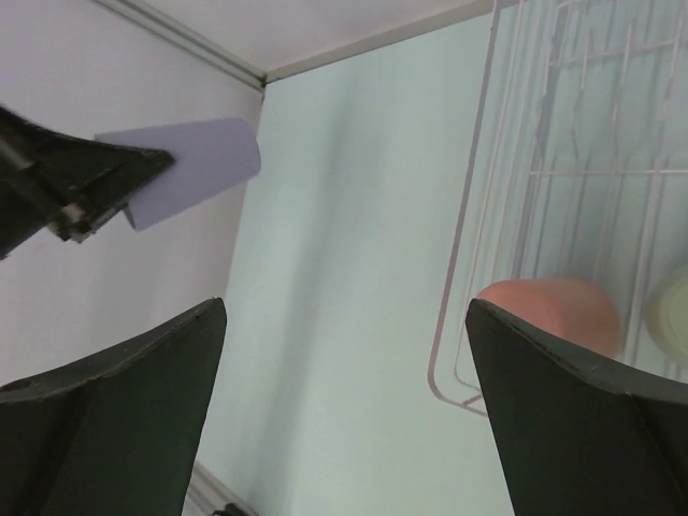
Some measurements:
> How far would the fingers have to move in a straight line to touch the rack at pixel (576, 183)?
33 cm
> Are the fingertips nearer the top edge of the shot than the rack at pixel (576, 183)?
no
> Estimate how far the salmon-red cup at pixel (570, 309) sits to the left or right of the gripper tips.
right by 14 cm
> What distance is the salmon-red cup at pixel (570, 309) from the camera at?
26 cm
